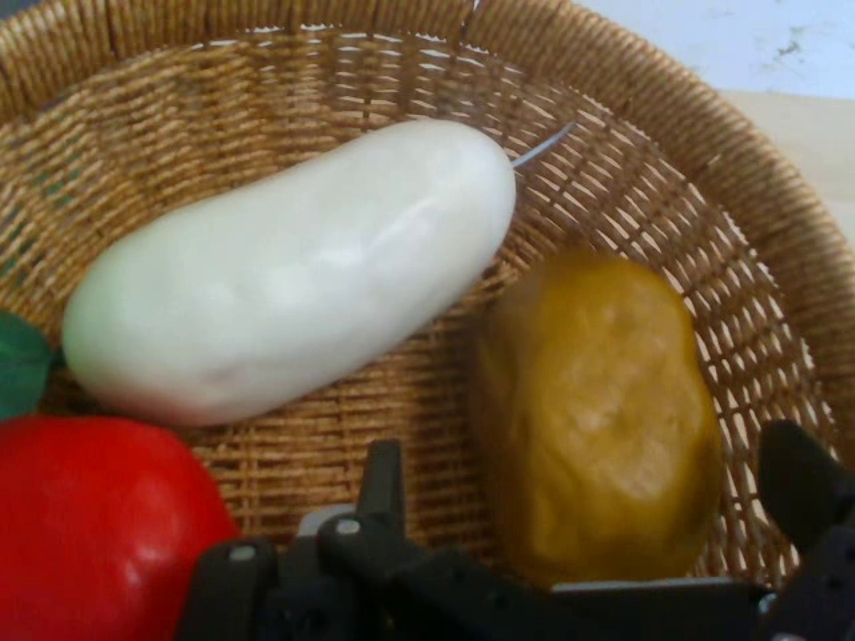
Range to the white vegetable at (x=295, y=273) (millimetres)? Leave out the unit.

193

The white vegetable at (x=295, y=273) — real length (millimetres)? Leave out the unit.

125

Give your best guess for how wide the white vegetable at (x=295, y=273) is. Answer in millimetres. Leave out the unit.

56

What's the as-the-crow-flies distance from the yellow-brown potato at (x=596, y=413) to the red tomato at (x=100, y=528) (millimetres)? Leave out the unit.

111

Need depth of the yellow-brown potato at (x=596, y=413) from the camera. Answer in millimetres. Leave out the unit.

193

